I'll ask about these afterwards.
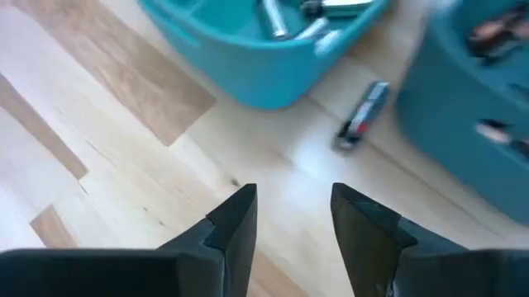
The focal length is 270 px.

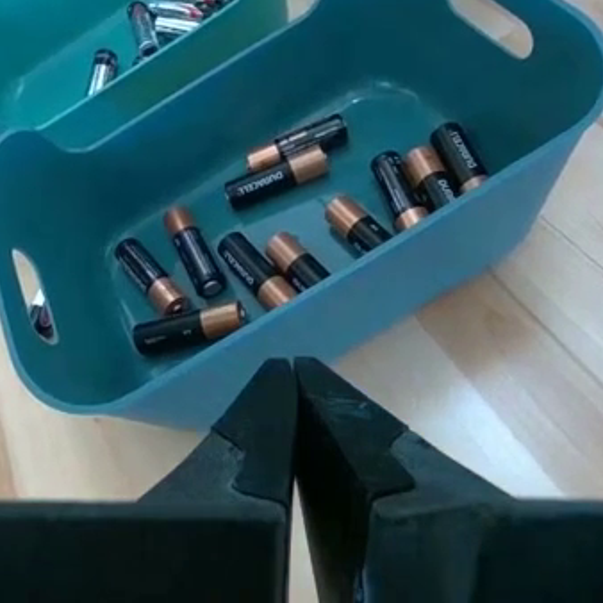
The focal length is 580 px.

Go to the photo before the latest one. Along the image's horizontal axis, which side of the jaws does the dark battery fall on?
right
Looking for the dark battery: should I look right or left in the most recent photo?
left
